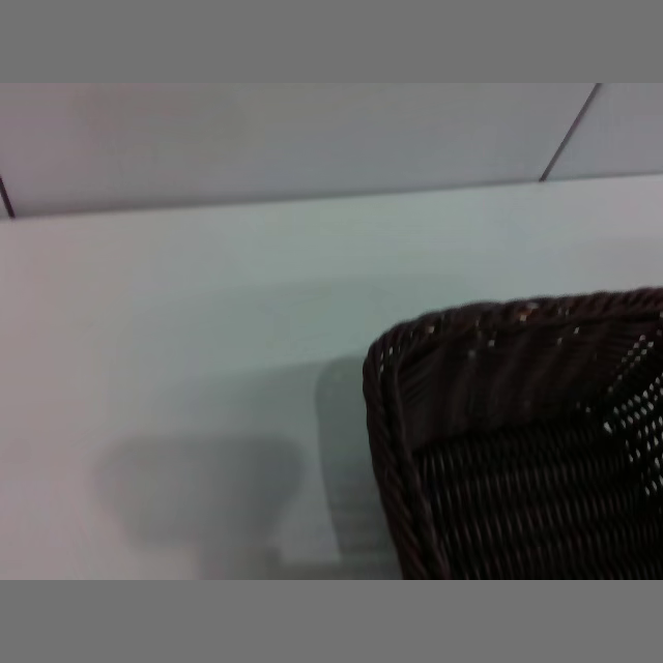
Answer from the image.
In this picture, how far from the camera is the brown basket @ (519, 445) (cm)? 42.4cm
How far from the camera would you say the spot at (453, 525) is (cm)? 38.8cm
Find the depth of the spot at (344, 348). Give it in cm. 43.9cm
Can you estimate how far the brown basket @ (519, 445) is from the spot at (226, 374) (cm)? 20.1cm
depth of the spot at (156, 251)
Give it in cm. 46.7cm
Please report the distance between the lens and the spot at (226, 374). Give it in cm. 41.9cm
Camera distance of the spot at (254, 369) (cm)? 42.3cm
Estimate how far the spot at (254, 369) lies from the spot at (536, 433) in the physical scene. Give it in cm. 19.6cm
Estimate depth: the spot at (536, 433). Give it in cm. 43.1cm
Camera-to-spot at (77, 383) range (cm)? 40.4cm
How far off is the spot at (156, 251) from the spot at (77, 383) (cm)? 11.7cm
